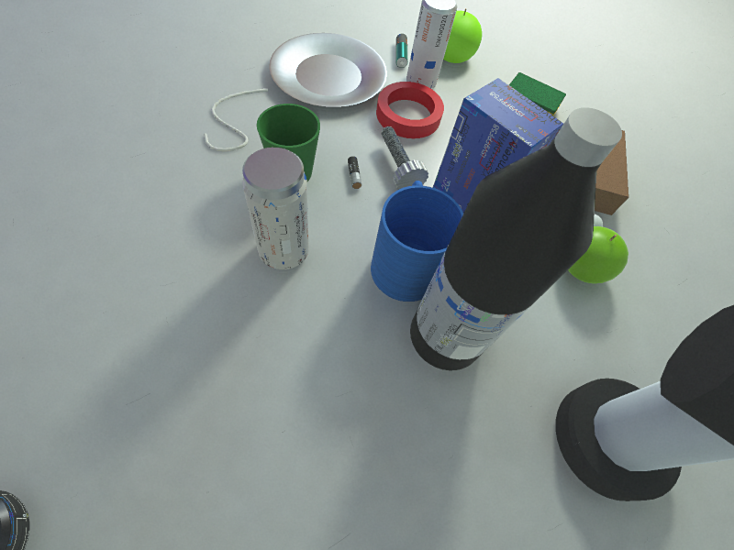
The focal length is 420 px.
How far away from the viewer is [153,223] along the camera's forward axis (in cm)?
53.7

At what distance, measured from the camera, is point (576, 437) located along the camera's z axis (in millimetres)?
422

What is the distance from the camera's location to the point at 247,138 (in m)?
0.619

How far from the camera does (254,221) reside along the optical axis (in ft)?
1.463

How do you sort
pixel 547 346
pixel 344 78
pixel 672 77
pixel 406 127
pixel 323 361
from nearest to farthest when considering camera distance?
pixel 323 361
pixel 547 346
pixel 406 127
pixel 344 78
pixel 672 77

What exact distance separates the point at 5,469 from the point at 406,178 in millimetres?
531

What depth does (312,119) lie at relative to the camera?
1.797 feet

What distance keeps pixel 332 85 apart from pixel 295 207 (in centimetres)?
36.6

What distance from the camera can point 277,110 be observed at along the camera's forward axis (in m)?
0.546

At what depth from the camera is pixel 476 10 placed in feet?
2.837

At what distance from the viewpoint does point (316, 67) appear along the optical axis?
2.350 feet

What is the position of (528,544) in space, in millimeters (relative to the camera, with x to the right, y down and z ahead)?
(154, 258, 402)

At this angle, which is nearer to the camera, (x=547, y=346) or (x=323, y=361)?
(x=323, y=361)

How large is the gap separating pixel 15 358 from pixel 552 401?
57.9 centimetres

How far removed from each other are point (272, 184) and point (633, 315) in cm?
47.4

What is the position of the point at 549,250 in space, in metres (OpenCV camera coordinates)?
(0.117, -0.016, 0.272)

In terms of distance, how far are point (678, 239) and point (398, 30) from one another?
1.969 ft

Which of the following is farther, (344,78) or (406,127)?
(344,78)

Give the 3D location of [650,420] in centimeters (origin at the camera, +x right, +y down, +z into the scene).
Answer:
(23.8, 12.2, 35.4)

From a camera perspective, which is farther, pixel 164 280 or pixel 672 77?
pixel 672 77

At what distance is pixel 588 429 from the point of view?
16.81 inches

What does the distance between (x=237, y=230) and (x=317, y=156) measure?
17.0cm

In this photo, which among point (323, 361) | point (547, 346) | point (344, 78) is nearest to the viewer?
point (323, 361)
